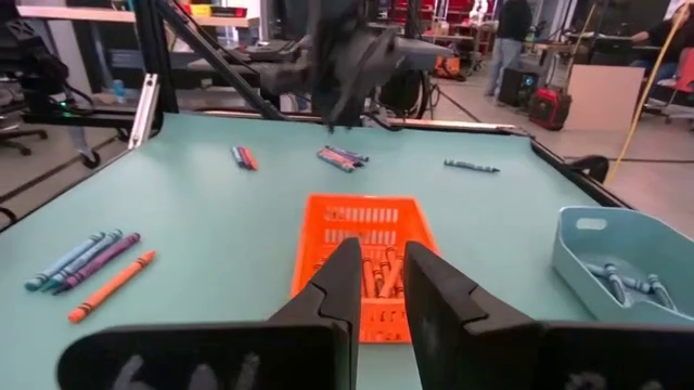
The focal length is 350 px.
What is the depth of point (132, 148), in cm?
57.3
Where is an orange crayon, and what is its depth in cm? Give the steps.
Location: (92, 302)
Opposite edges: (71, 320), (154, 252)
Size in the image = √((154 - 71)² + (320 - 252)²) = 107 px
Physical size ≈ 8.6 cm
Distance = focal length · physical size / size in the image = 350 · 8.6 / 107 = 28.1 cm
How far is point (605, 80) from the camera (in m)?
3.436
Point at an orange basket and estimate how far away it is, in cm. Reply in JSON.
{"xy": [374, 218], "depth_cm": 35.9}
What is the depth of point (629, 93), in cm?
343.3
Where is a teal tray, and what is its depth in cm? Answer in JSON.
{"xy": [605, 234], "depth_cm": 36.3}
